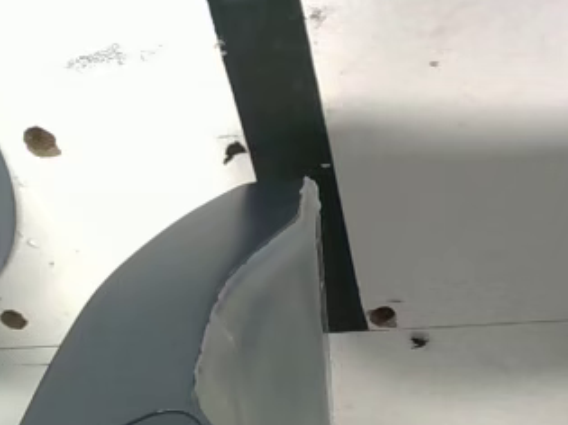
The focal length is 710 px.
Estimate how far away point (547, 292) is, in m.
0.190
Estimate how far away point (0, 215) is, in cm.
18.3
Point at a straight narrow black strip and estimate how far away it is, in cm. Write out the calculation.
Position in the image: (262, 36)
Edge pixels: (230, 82), (312, 59)
Apparent size = sqrt((312 - 230)**2 + (82 - 59)**2) = 85 px
Actual size ~ 1.9 cm
Distance = focal length * actual size / apparent size = 710 * 1.9 / 85 = 15.9 cm
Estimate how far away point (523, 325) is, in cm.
19.9
